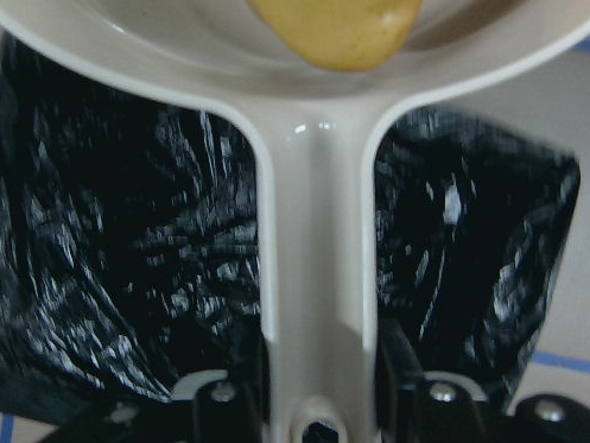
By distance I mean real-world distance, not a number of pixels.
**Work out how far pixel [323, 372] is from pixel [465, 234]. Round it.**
about 23 cm

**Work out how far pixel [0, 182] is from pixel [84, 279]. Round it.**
about 8 cm

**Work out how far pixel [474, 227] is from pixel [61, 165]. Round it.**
about 26 cm

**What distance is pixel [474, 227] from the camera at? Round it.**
about 36 cm

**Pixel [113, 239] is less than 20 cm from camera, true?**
no

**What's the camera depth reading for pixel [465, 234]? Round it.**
about 36 cm

